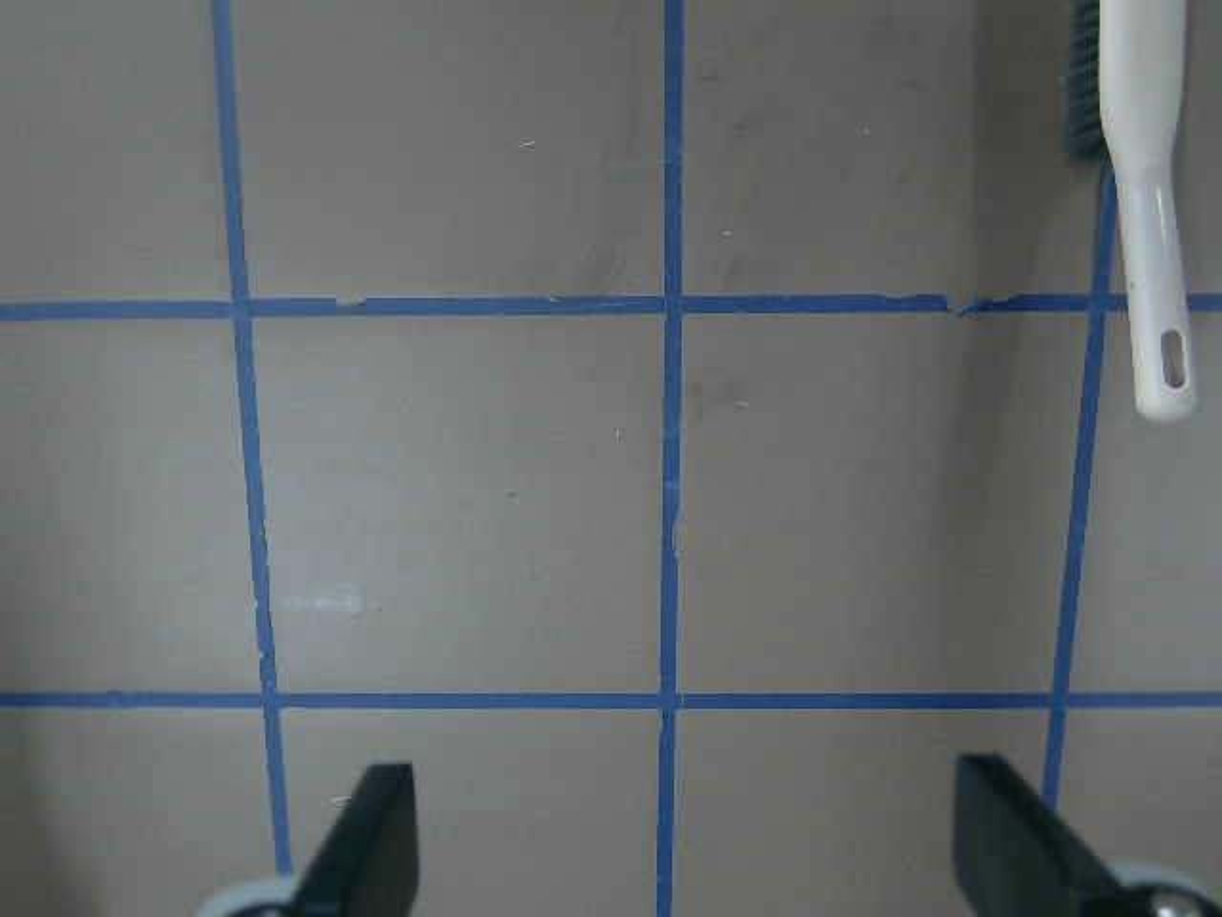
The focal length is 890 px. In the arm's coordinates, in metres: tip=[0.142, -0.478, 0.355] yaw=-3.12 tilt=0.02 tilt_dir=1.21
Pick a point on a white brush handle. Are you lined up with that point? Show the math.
White brush handle: at (1138, 29)
Where the gripper would land: (644, 486)
Gap right in the picture ≈ 0.238 m
Gap up in the picture ≈ 0.223 m
Picture right, in the arm's axes = (cos(yaw), sin(yaw)) = (cos(-3.12), sin(-3.12)) = (-1.000, -0.022)
Picture up, in the arm's axes = (-sin(yaw), cos(yaw)) = (0.022, -1.000)
Move = gap right × picture right + gap up × picture up = 0.238 × (-1.000, -0.022) + 0.223 × (0.022, -1.000) = (-0.233, -0.228) m
Target = tip + move = (0.142, -0.478) + (-0.233, -0.228) = (-0.091, -0.706) m
Length of the move = √((-0.233)² + (-0.228)²) = 0.326 m
Lined up (within 0.02 m)? 0.326 ≥ 0.02, so no
